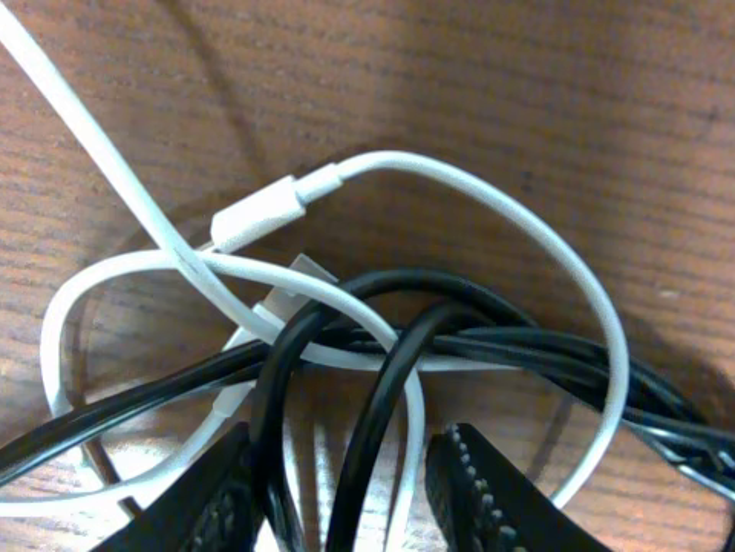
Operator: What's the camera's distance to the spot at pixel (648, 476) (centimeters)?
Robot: 10.9 cm
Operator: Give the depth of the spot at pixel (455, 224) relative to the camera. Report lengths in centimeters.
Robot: 9.8 cm
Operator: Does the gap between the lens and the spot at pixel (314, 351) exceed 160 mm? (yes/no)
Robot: no
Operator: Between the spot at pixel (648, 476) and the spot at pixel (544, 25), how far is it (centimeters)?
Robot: 9.6 cm
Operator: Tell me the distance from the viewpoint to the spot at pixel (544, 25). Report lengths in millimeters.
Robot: 93 mm
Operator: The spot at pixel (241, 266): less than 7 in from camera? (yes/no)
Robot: yes
